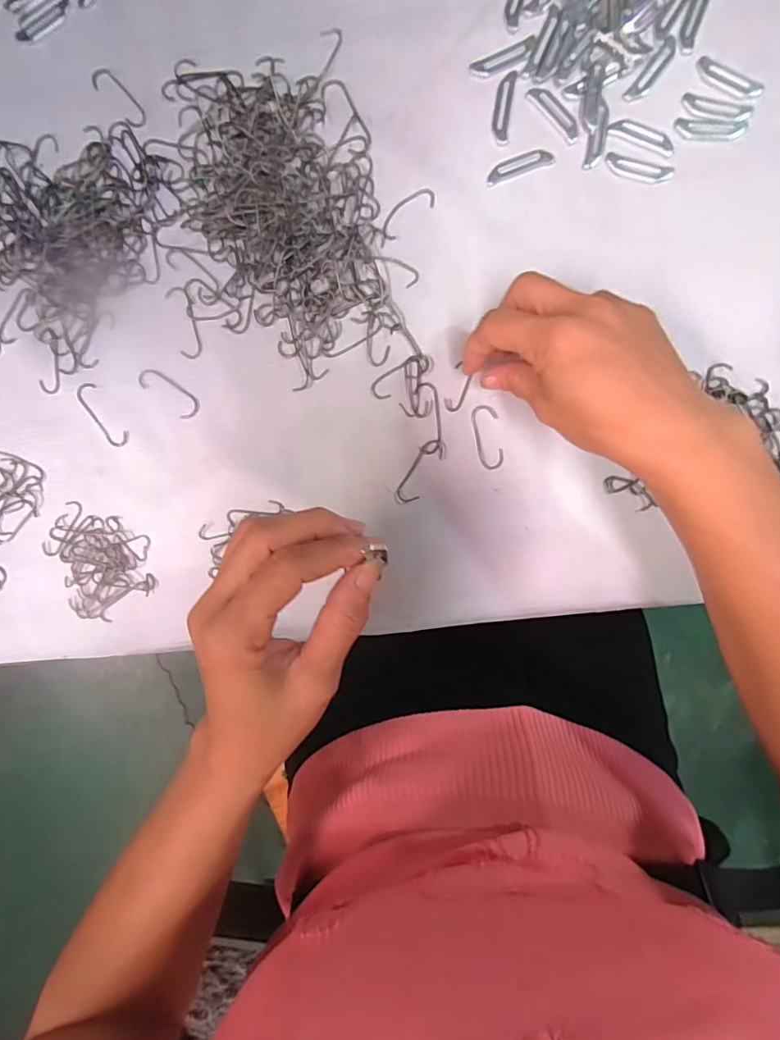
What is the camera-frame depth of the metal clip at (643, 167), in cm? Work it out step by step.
Opposite edges: (605, 160), (672, 177)
Real size across the line of sight ~ 4.3 cm
Size in the image = sqrt((672 - 605)**2 + (177 - 160)**2) = 69 px
Focal length ~ 500 px
Distance = focal length * real size / size in the image = 500 * 4.3 / 69 = 31.2 cm
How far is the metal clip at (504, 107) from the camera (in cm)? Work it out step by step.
Opposite edges: (509, 71), (498, 142)
Real size across the line of sight ~ 4.4 cm
Size in the image = sqrt((509 - 498)**2 + (142 - 71)**2) = 72 px
Distance = focal length * real size / size in the image = 500 * 4.4 / 72 = 30.6 cm
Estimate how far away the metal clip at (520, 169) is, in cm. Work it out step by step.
Opposite edges: (486, 180), (554, 155)
Real size across the line of sight ~ 4.4 cm
Size in the image = sqrt((554 - 486)**2 + (180 - 155)**2) = 72 px
Distance = focal length * real size / size in the image = 500 * 4.4 / 72 = 30.6 cm
